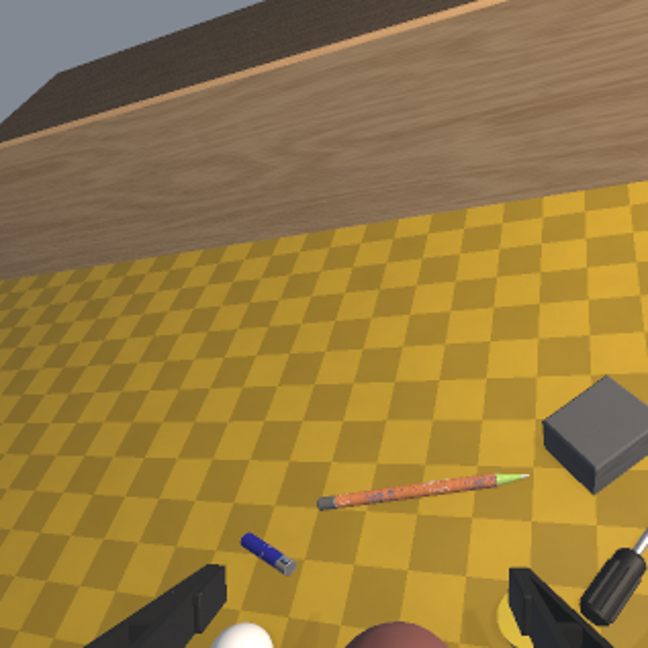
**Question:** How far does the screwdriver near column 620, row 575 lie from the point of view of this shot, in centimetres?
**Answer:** 19.2 cm.

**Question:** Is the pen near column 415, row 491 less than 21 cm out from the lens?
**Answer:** No.

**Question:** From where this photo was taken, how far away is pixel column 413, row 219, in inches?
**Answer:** 19.9 in.

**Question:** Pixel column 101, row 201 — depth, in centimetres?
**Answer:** 75.9 cm.

